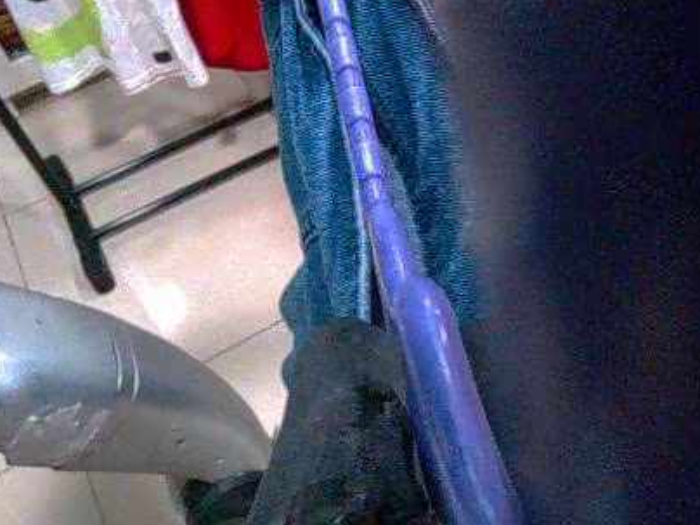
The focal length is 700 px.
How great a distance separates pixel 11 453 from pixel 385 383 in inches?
15.10

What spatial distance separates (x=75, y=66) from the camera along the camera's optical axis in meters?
1.174

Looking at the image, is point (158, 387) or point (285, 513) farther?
point (158, 387)

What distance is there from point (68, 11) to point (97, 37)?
0.067 meters

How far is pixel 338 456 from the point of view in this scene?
6.1 centimetres

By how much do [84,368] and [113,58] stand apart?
812mm

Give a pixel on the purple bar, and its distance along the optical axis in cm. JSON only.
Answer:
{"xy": [414, 324], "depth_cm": 7.4}

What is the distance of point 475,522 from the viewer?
61 millimetres

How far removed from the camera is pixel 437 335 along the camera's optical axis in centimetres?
7.3

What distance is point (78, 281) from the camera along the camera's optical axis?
1.170 m

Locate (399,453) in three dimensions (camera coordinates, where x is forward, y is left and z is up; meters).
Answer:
(0.062, -0.005, -0.017)

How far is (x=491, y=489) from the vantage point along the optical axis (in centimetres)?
6.2

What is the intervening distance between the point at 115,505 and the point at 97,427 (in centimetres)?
56.8

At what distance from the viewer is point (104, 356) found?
0.416m

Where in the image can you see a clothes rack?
(87, 184)

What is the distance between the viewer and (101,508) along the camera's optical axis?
0.909 m

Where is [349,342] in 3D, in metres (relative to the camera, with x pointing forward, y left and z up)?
(0.077, 0.000, -0.009)
